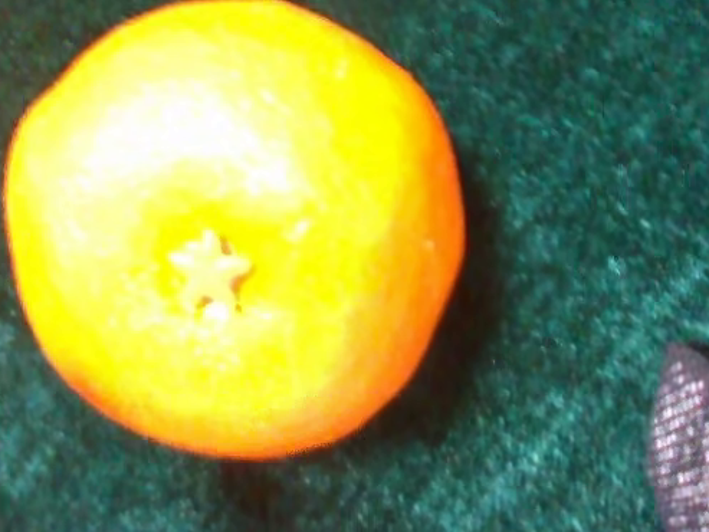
From the tips of the fingers, how far forward along the approach axis is the orange?
1.1 cm
Determine the left-right offset of the orange from the fingertips.
left: 1.1 cm
What is the vertical displacement of the orange from the gripper axis in the tool frame?
(1) up: 2.5 cm (2) down: 2.5 cm
1
